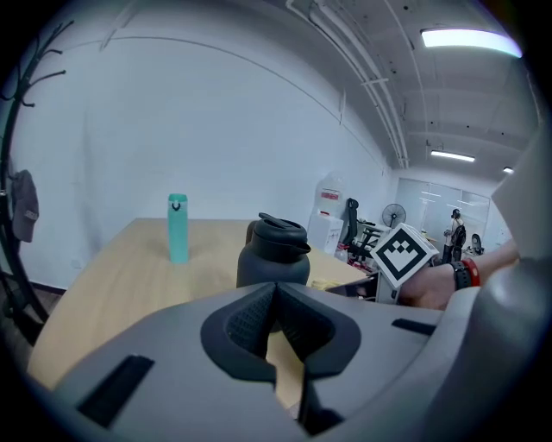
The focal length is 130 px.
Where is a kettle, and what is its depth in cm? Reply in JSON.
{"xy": [274, 255], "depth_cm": 19.7}
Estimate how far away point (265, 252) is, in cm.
20.1
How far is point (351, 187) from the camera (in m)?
2.029
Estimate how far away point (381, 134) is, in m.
2.528
